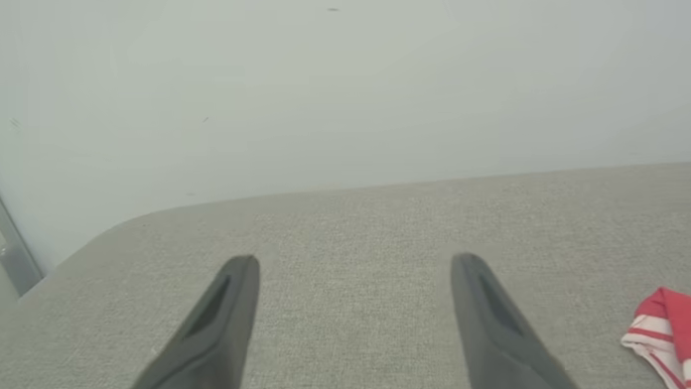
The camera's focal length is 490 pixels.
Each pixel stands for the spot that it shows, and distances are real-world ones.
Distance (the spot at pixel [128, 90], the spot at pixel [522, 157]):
56.5 cm.
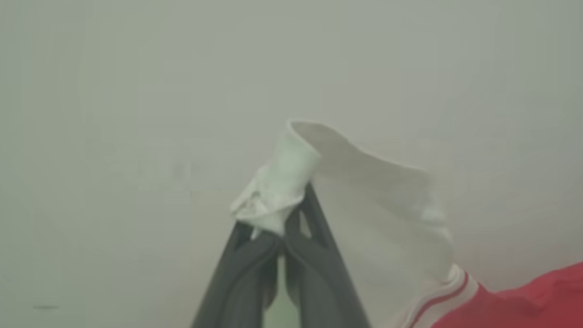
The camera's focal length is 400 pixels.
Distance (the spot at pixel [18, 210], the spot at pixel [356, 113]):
25.8 cm.
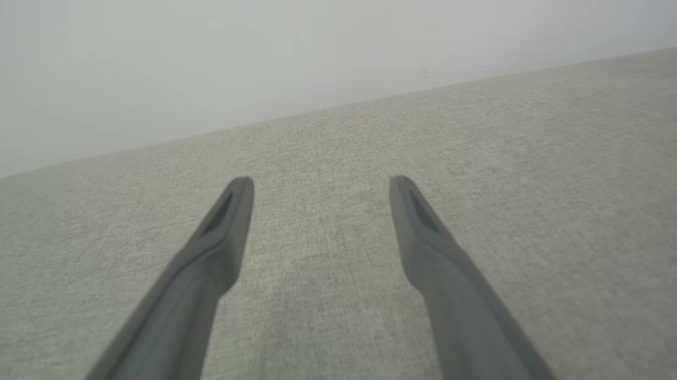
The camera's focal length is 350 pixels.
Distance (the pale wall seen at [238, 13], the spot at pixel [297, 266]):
37.8 cm.
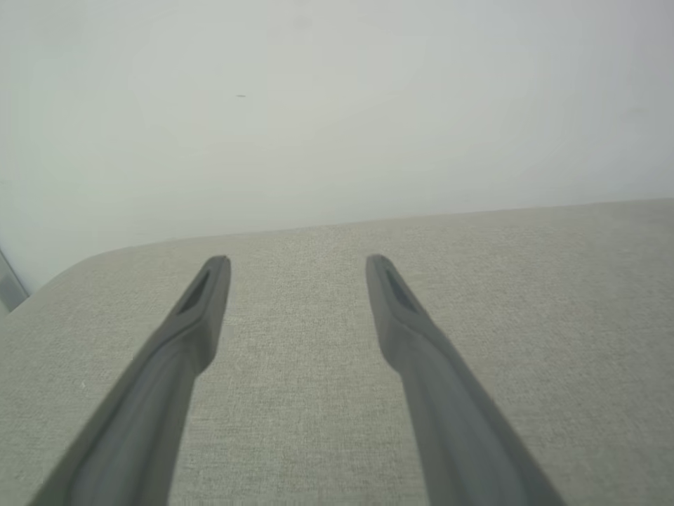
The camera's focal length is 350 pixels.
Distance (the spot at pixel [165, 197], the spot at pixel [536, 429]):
65.5 cm.
